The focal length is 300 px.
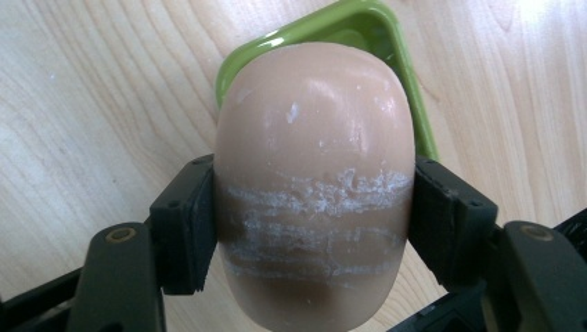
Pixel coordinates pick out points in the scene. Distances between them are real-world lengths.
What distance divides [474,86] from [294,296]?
192mm

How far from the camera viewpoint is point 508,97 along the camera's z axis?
208mm

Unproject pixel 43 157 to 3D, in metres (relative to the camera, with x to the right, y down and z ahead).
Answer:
(-0.127, -0.004, 0.153)

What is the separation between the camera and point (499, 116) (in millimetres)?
211

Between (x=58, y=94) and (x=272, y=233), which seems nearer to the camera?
(x=272, y=233)

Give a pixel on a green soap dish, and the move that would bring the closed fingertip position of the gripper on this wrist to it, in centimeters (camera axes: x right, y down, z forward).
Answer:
[377, 42], offset (3.5, -7.1, 4.3)

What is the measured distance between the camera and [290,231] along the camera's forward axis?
73 millimetres

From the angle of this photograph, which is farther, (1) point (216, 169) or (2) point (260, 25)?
(2) point (260, 25)

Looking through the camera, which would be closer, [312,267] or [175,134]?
[312,267]

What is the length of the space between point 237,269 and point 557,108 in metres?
0.260

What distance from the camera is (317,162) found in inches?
2.70

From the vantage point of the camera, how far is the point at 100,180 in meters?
0.161

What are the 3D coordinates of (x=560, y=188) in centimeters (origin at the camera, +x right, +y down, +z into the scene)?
(21.3, 1.8, 23.8)

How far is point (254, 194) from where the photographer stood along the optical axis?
2.85 inches

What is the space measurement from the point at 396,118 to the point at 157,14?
0.450ft

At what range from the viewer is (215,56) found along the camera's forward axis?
0.160 metres

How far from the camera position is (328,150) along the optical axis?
0.224ft

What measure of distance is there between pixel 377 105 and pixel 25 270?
0.202 meters
